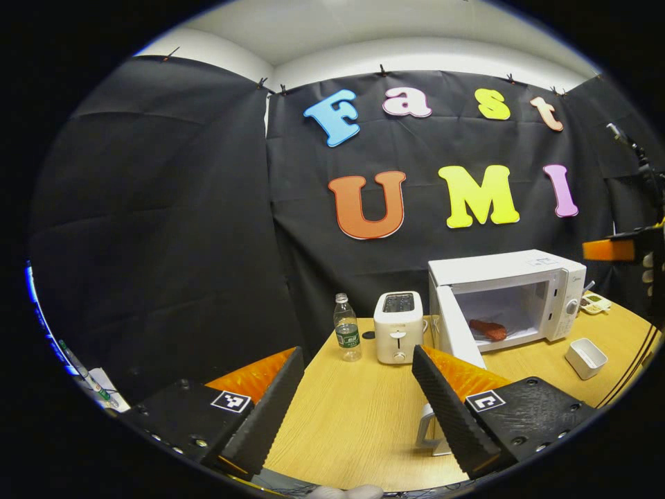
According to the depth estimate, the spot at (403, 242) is thirty-two inches from the camera.
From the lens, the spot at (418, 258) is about thirty-one inches away.
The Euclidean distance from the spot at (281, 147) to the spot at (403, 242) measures twenty-seven inches.
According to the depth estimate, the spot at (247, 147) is thirty inches from the camera.
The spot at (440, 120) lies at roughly twenty-eight inches from the camera.
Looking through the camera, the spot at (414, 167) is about thirty-one inches away.
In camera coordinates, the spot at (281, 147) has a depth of thirty-three inches.
